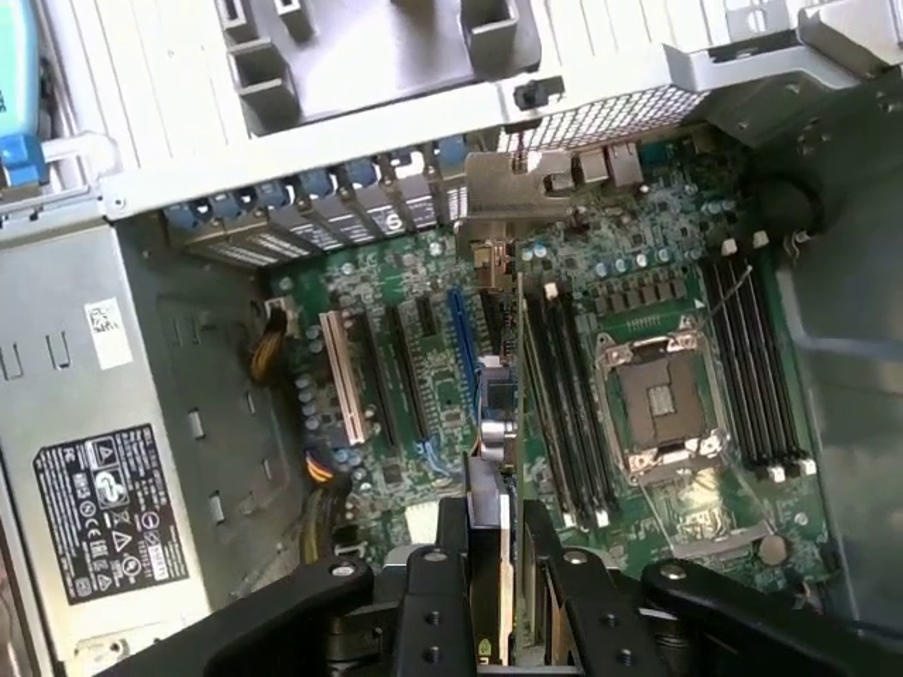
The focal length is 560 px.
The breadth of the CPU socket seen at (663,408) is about 7.8 cm.
